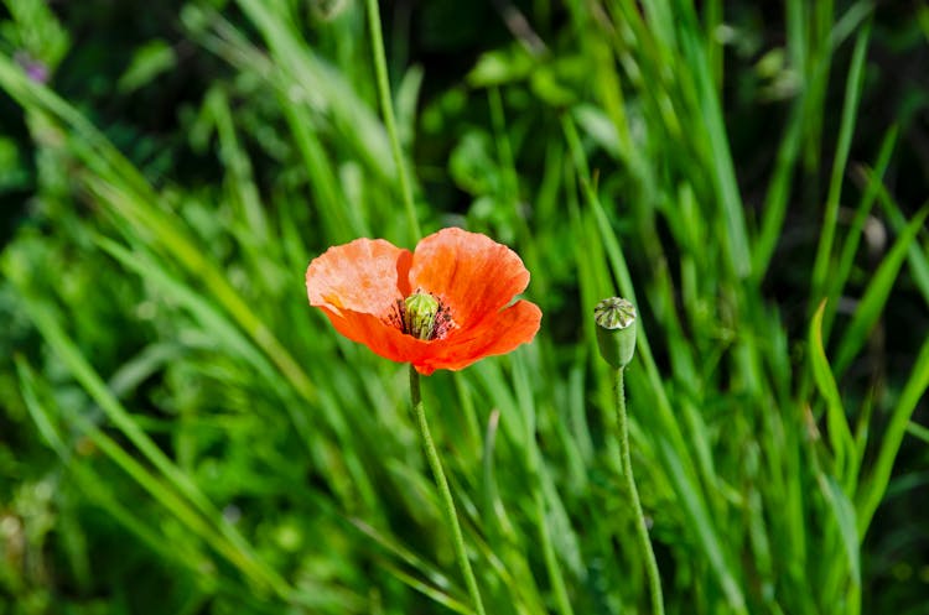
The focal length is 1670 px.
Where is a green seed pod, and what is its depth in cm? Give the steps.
Pixel: (616, 331)
Endpoints: (612, 297), (618, 368)
Apparent size = sqrt((618 - 612)**2 + (368 - 297)**2) = 71 px
Real size ~ 1.5 cm
Depth = focal length * real size / apparent size = 1670 * 1.5 / 71 = 35.3 cm
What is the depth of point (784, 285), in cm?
67.1
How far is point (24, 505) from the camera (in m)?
0.641
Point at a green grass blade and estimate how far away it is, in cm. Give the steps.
Pixel: (840, 160)
Endpoints: (815, 296), (867, 26)
Apparent size = sqrt((867 - 815)**2 + (296 - 26)**2) = 275 px
Real size ~ 8.3 cm
Depth = focal length * real size / apparent size = 1670 * 8.3 / 275 = 50.4 cm
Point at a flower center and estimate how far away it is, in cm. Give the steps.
Pixel: (421, 316)
Endpoints: (395, 311), (453, 324)
Apparent size = sqrt((453 - 395)**2 + (324 - 311)**2) = 59 px
Real size ~ 1.4 cm
Depth = focal length * real size / apparent size = 1670 * 1.4 / 59 = 39.6 cm
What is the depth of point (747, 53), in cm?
66.8
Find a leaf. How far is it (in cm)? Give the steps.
Pixel: (830, 396)
Endpoints: (819, 305), (847, 479)
Apparent size = sqrt((847 - 819)**2 + (479 - 305)**2) = 176 px
Real size ~ 4.6 cm
Depth = focal length * real size / apparent size = 1670 * 4.6 / 176 = 43.6 cm
